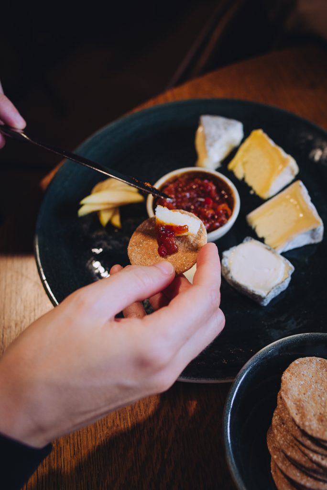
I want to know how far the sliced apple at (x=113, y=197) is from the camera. 416 mm.
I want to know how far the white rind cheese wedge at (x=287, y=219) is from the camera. 397 mm.
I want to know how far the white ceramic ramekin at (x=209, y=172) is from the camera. 432 mm.
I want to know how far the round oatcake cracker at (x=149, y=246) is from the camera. 344 mm.
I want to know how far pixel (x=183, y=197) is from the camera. 413 mm.
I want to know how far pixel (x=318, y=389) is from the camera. 270 mm.
